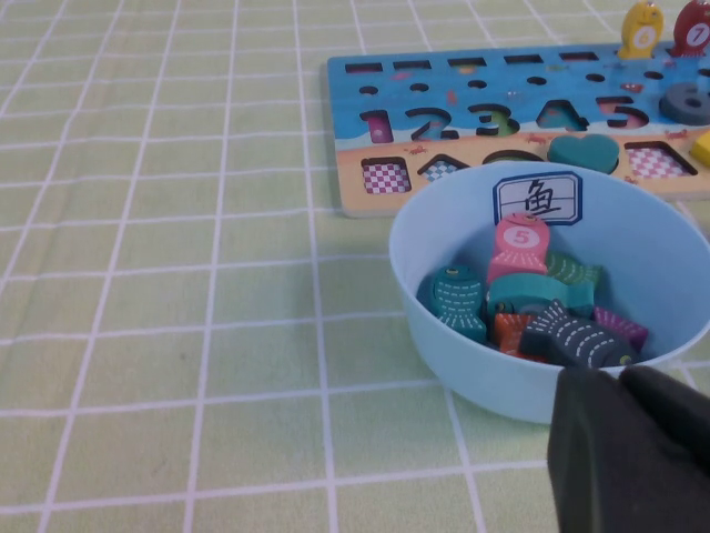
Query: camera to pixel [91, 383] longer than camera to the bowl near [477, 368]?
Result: Yes.
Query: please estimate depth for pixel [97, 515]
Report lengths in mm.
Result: Roughly 230 mm.
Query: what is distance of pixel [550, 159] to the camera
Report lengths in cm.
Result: Roughly 37.7 cm.
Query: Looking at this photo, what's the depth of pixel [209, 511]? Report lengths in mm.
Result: Roughly 231 mm.
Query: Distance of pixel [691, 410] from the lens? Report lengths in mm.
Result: Roughly 95 mm.
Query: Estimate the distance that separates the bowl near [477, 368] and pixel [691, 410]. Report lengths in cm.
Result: Roughly 13.4 cm.
